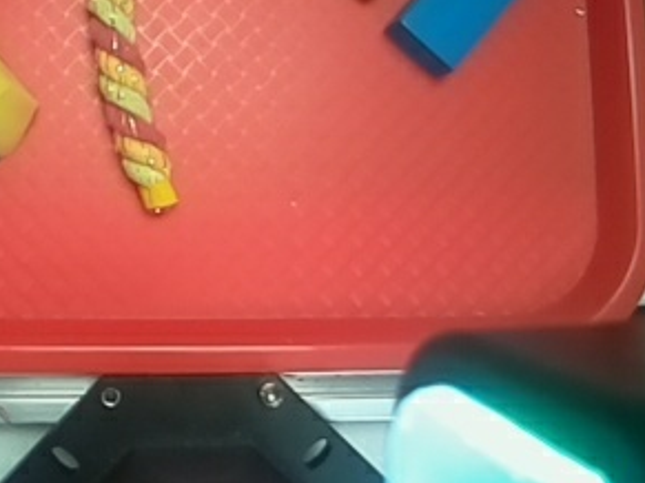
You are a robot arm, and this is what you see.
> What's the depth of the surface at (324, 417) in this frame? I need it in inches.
approx. 11.0 in
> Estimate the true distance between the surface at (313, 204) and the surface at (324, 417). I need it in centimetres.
approx. 7.9 cm
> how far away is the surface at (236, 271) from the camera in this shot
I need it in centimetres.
approx. 28.3 cm
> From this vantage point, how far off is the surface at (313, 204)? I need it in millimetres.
approx. 290 mm
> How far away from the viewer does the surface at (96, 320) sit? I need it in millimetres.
approx. 268 mm
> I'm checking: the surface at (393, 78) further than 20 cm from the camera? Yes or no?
yes
